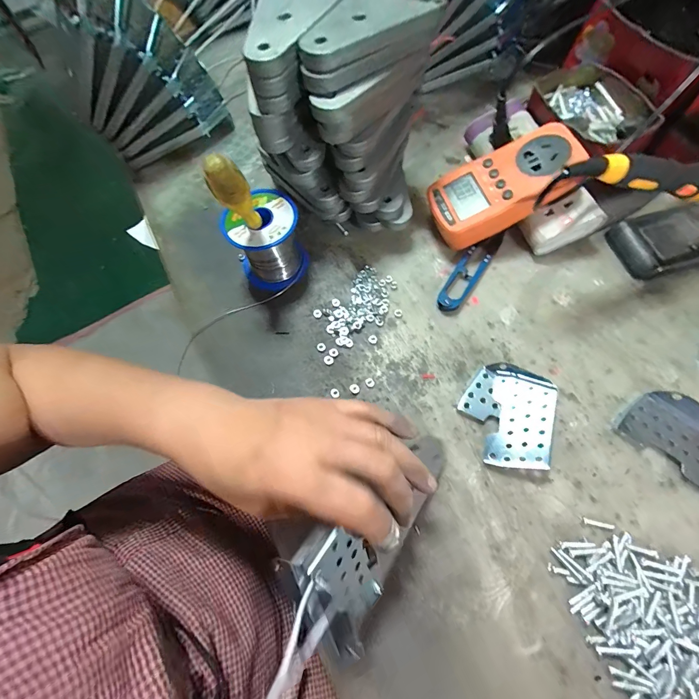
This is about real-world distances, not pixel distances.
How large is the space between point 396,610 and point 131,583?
0.179 m

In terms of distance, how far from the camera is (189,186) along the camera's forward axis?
403mm

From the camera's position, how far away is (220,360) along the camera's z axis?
31.6 centimetres

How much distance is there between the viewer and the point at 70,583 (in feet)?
0.643

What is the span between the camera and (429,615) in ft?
0.761

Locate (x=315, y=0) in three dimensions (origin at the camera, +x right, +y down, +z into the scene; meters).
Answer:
(-0.024, -0.249, 0.247)

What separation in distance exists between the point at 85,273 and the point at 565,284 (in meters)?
1.735

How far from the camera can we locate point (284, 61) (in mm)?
234

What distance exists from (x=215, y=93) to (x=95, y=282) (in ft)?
4.659

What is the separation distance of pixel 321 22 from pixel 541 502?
0.376m

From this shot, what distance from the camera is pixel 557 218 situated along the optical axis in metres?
0.317

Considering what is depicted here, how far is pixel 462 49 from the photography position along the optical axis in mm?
400

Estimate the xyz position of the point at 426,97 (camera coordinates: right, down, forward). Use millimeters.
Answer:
(98, -319, 439)

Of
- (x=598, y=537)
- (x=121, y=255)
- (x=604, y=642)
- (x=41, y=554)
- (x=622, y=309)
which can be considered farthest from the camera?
(x=121, y=255)

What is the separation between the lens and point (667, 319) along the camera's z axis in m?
0.308

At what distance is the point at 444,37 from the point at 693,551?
1.689 feet

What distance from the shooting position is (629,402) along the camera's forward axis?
0.280 meters

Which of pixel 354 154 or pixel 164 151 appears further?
pixel 164 151

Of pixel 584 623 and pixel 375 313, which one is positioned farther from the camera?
pixel 375 313

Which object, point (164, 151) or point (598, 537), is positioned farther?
point (164, 151)

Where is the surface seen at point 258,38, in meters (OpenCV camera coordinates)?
(-0.062, -0.214, 0.239)

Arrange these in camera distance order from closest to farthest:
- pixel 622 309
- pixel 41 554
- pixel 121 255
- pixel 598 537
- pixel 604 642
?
pixel 41 554 < pixel 604 642 < pixel 598 537 < pixel 622 309 < pixel 121 255

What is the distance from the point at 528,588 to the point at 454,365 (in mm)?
165
